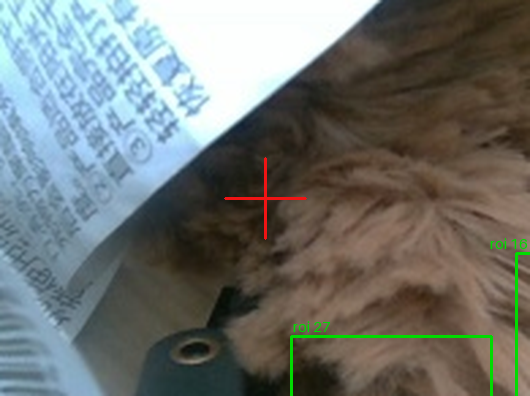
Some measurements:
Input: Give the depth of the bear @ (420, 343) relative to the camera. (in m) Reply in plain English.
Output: From the viewpoint of this photo, the bear @ (420, 343) is 0.067 metres away.
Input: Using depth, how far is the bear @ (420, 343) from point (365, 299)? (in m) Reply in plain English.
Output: distance from the bear @ (420, 343) to point (365, 299) is roughly 0.008 metres
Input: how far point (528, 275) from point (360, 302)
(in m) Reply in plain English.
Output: The Euclidean distance from point (528, 275) to point (360, 302) measures 0.021 metres.
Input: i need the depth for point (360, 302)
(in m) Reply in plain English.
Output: The estimated depth of point (360, 302) from the camera is 0.070 metres.
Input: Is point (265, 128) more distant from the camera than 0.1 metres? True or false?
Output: false
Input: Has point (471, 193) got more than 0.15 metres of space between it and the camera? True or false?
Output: false
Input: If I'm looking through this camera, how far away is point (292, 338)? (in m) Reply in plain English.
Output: Looking through the camera, point (292, 338) is about 0.071 metres away.
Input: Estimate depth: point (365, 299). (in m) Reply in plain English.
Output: The depth of point (365, 299) is 0.070 metres.
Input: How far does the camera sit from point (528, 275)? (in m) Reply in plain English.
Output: Seen from the camera, point (528, 275) lies at a depth of 0.069 metres.
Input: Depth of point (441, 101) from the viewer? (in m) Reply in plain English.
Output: The distance from the camera to point (441, 101) is 0.076 metres.
